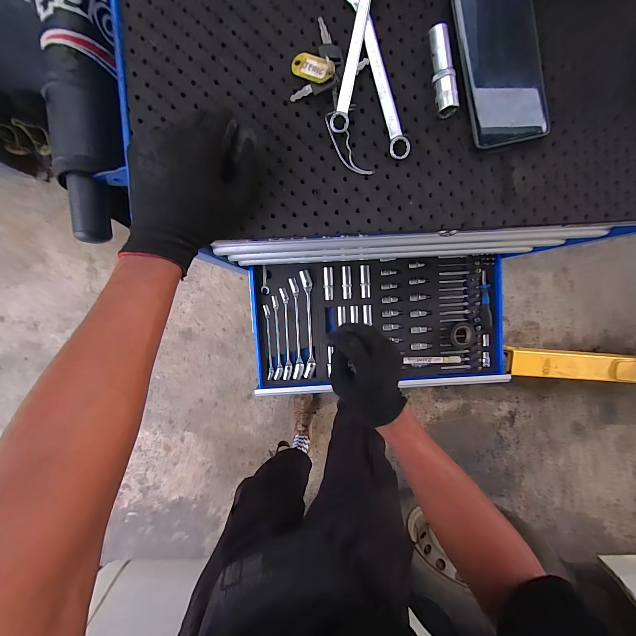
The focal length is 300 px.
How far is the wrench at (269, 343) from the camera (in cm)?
72.1
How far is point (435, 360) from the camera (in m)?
0.717
